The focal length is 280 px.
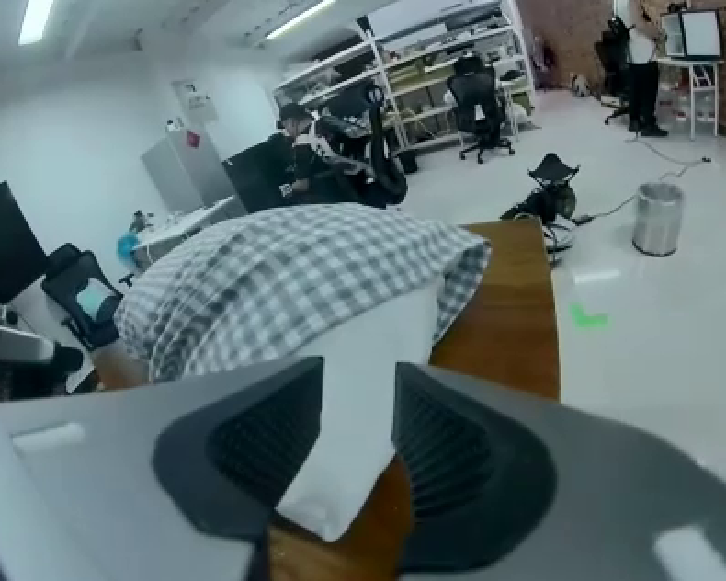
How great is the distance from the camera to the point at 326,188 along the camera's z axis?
68.69 inches

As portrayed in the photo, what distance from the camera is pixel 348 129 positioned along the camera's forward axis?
1.526 meters

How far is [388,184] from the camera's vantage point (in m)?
1.655

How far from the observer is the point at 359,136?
1.554 meters

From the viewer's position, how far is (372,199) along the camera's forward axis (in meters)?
1.759

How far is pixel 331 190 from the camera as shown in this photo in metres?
1.740
